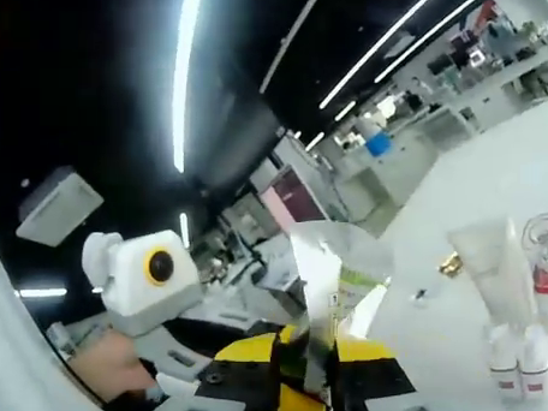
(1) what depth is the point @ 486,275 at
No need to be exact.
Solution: ~15 cm
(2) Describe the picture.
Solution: A gripper with yellow and black jaws holds a shiny, clear and whitish item over a white table, with a few small items to the right and a workspace with a dark ceiling and strip lights behind.
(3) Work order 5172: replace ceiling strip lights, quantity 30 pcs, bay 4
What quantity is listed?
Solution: 30 pcs
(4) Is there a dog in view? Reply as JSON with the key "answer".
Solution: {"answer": "no"}
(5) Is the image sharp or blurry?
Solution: Somewhat blurry
